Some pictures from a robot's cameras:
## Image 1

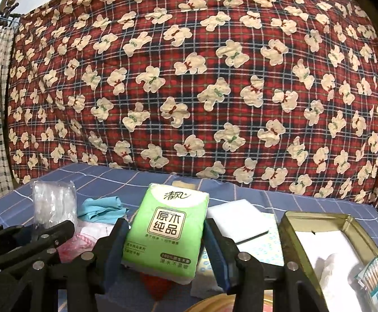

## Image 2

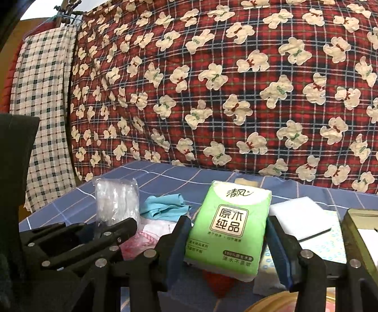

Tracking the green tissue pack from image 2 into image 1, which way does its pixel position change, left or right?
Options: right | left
left
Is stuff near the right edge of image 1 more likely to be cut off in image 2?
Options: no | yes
yes
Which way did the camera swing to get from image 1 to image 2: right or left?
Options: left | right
left
